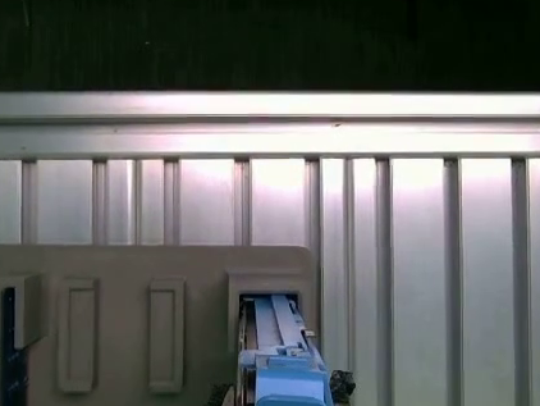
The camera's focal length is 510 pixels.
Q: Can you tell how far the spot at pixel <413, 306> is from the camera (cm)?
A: Seen from the camera, the spot at pixel <413, 306> lies at a depth of 29.0 centimeters.
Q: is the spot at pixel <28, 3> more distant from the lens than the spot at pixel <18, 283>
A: yes
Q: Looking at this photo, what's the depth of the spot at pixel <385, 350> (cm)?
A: The range from the camera to the spot at pixel <385, 350> is 28.9 centimeters.
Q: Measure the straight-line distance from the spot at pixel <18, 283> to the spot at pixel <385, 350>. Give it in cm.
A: The 3D distance between the spot at pixel <18, 283> and the spot at pixel <385, 350> comes to 20.0 centimeters.
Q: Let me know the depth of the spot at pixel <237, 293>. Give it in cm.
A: The range from the camera to the spot at pixel <237, 293> is 25.6 centimeters.
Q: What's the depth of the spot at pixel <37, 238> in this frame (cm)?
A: From where the picture was taken, the spot at pixel <37, 238> is about 27.5 centimeters away.
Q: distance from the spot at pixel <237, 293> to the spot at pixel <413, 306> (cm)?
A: Between the spot at pixel <237, 293> and the spot at pixel <413, 306>, the distance is 10.4 centimeters.
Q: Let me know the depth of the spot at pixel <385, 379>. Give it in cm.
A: The spot at pixel <385, 379> is at a depth of 28.9 centimeters.
